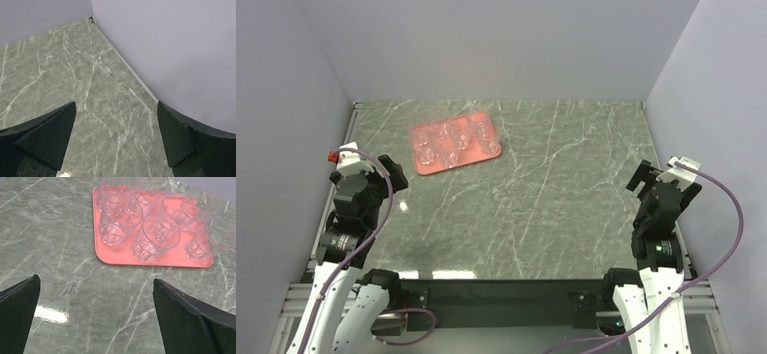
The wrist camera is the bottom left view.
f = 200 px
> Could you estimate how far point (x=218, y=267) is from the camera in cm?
53.1 centimetres
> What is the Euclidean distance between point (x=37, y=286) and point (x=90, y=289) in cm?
26.1 centimetres
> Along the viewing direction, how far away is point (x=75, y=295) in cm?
38.7 centimetres
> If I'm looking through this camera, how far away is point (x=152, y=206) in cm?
53.9 centimetres
